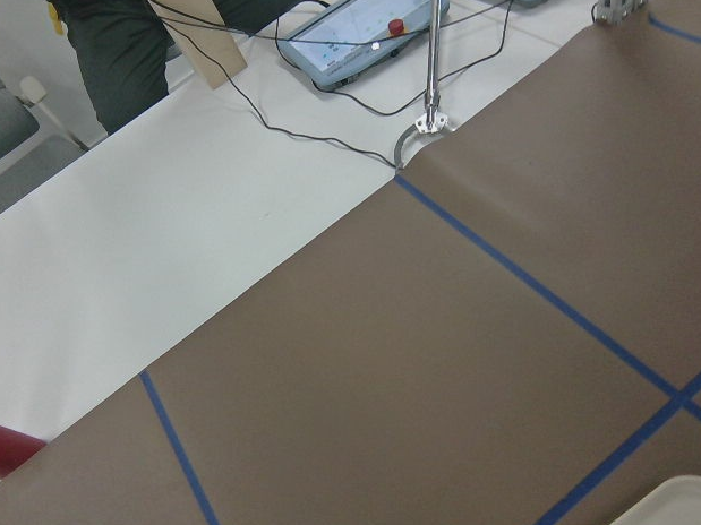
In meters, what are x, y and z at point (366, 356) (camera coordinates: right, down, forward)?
(0.017, 0.100, 0.556)

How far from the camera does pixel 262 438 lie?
1.776 ft

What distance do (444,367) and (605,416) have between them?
148 millimetres

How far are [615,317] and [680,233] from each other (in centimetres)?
11.5

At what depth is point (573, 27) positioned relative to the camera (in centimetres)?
88.9

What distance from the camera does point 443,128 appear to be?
846 millimetres

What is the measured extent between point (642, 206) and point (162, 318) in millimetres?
665

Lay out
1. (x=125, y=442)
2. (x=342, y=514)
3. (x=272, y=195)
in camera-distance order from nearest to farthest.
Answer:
1. (x=342, y=514)
2. (x=125, y=442)
3. (x=272, y=195)

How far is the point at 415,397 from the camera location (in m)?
0.52

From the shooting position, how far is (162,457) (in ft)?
1.85

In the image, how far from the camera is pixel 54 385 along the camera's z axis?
31.53 inches

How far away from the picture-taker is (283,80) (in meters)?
1.06

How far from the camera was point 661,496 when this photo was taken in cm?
40.8

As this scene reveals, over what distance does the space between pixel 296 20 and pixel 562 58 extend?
660mm

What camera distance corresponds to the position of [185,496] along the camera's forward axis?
0.53 metres

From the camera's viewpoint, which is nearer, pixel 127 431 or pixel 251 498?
pixel 251 498

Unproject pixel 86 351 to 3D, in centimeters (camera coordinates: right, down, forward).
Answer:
(-41.2, 13.9, 82.0)

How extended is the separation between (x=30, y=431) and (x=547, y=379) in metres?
0.72

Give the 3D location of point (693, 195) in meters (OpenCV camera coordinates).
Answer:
(0.355, -0.070, 0.544)

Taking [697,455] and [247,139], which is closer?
[697,455]

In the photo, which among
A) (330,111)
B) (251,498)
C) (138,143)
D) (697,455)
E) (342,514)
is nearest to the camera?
(697,455)

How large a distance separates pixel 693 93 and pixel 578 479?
468 mm

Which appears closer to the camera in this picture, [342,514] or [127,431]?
[342,514]
